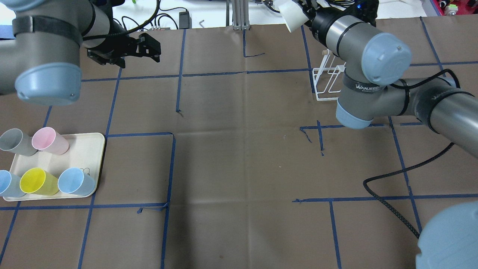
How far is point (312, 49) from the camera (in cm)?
100.6
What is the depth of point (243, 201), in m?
0.789
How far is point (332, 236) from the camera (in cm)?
73.6
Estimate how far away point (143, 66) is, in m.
1.027
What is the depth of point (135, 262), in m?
0.736
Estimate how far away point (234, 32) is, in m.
1.060
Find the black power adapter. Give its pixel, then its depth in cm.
(185, 21), 119.3 cm
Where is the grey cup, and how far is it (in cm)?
(13, 140), 86.1 cm
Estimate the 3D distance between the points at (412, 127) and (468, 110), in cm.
52.7
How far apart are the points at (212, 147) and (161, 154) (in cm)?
17.1
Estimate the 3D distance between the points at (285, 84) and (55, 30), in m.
0.724
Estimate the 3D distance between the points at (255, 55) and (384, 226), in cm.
72.1
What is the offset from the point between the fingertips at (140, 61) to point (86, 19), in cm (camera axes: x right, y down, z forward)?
-0.1, -0.4, -22.8
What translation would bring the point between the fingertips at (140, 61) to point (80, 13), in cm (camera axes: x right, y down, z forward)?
-0.1, -0.6, -24.3
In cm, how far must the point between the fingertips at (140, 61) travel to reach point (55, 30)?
29.3
